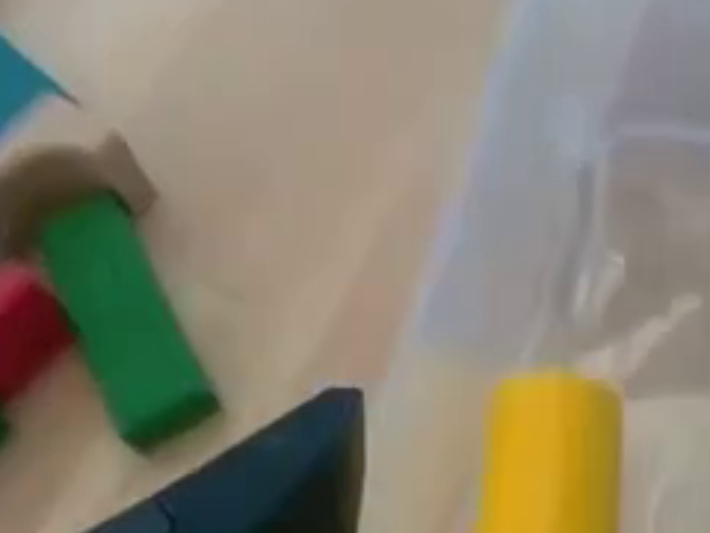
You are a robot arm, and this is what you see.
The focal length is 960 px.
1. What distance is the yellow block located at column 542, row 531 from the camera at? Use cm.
18.8 centimeters
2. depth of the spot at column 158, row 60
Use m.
0.325 meters
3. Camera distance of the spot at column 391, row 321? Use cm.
25.6 centimeters
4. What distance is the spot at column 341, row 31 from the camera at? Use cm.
31.6 centimeters
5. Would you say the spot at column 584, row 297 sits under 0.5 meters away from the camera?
yes
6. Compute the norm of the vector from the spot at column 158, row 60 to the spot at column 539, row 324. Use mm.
161 millimeters
